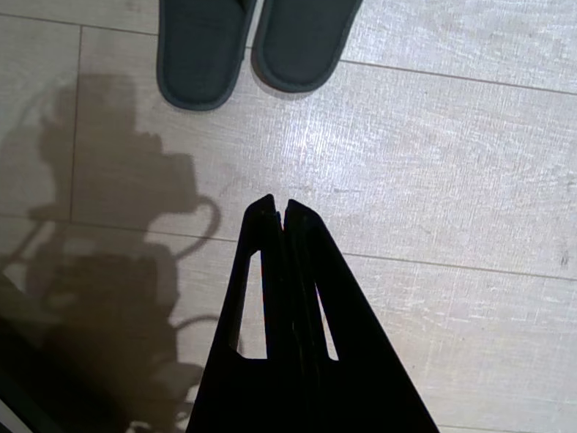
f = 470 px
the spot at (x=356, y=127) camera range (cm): 49.4
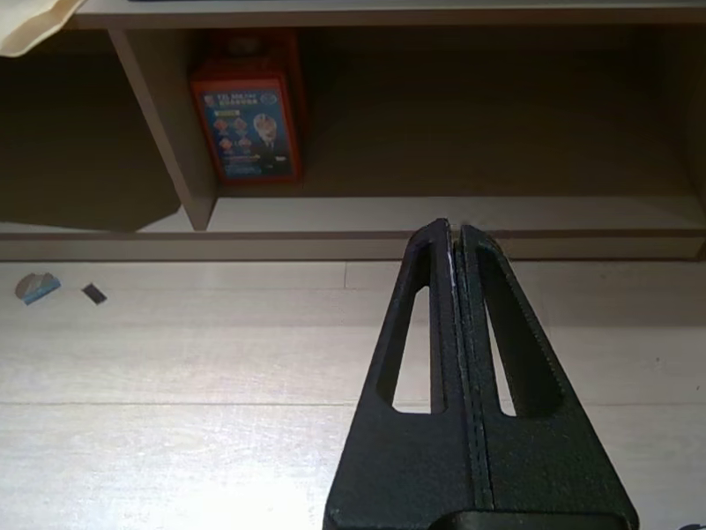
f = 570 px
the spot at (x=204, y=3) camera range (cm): 63.7
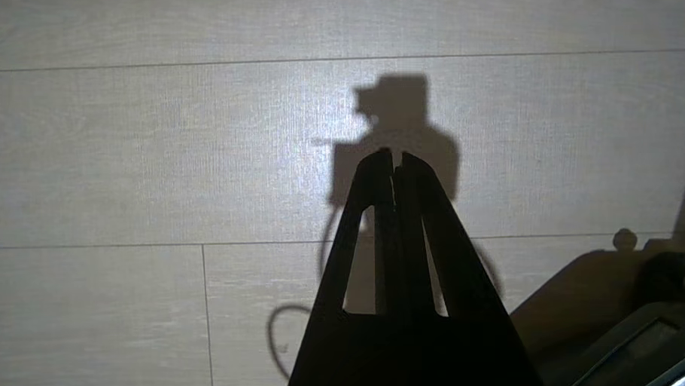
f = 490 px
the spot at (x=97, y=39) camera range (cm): 52.7
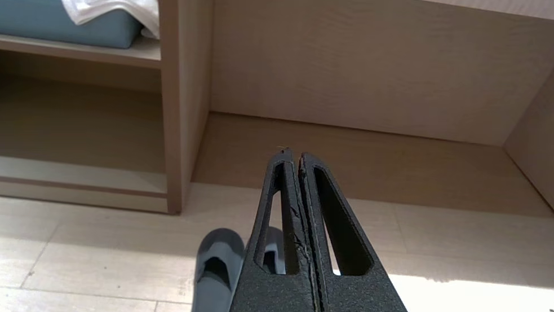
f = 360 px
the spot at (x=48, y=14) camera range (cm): 67.0
